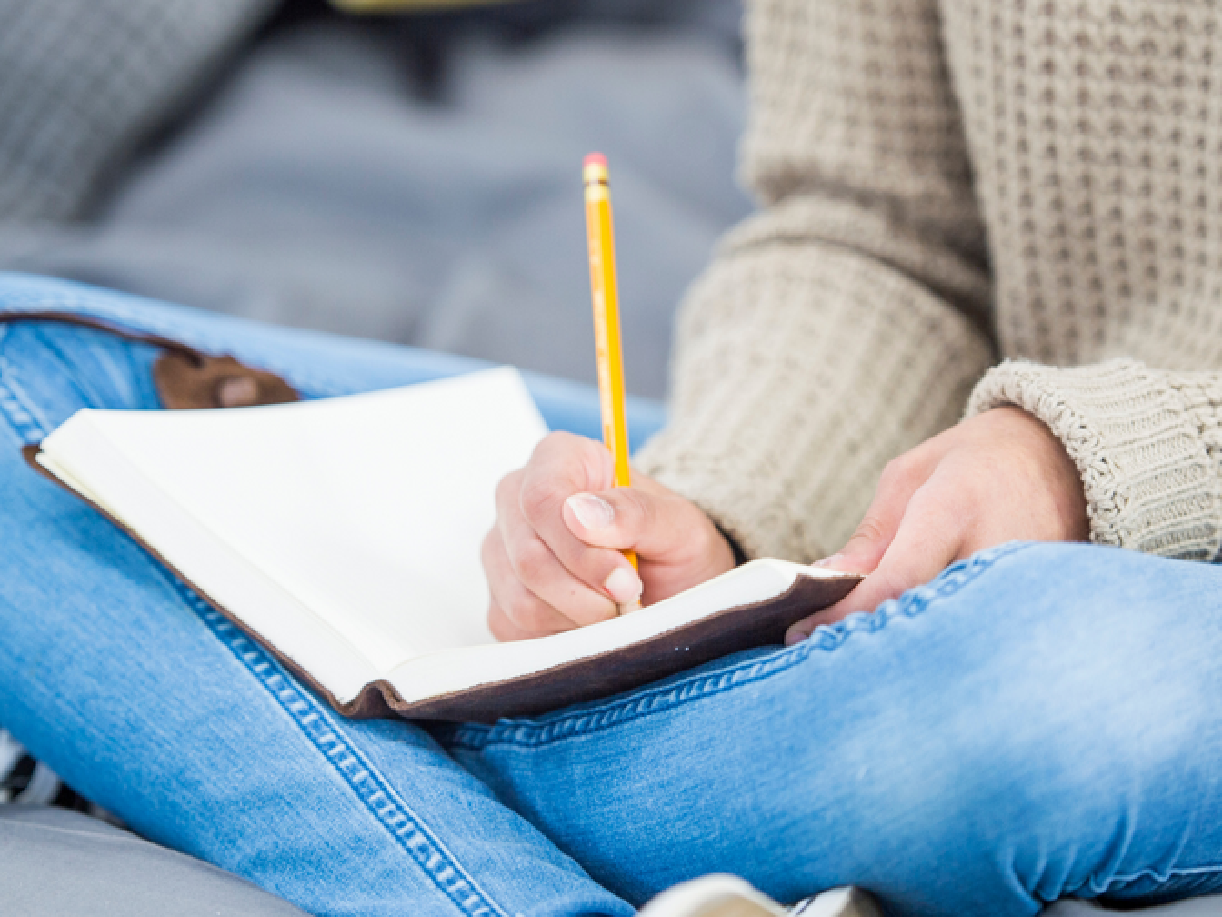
Which of the brown leather cover at pixel (560, 675) and the yellow pencil at pixel (608, 324) is at the front, depth-wise?
A) the brown leather cover
B) the yellow pencil
Answer:
A
size check: the yellow pencil at pixel (608, 324) or the brown leather cover at pixel (560, 675), which wins?
A) the brown leather cover
B) the yellow pencil
Answer:
A
